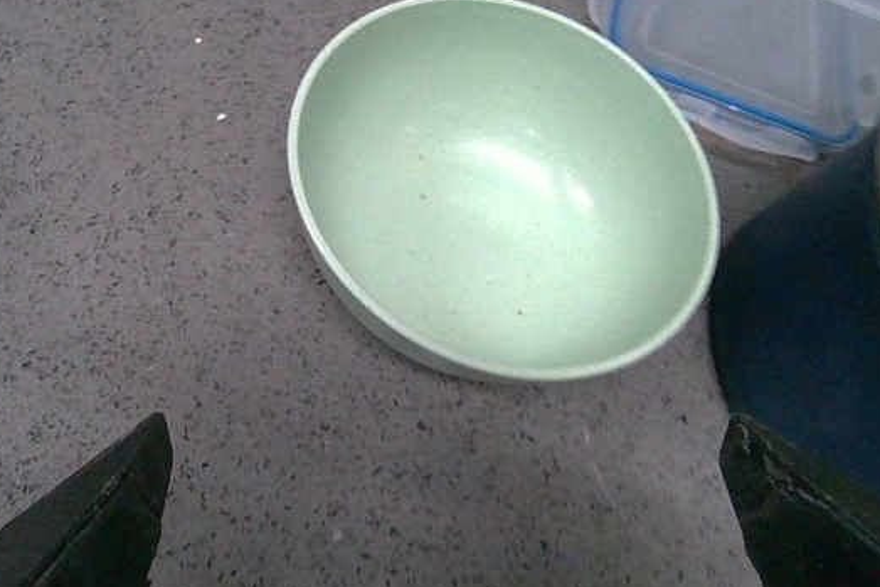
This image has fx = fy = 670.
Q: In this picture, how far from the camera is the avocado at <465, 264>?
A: No avocado in view, so I can't say.
Q: Find a green bowl. Give the pixel, then the depth in mm.
A: <505, 192>, 261 mm
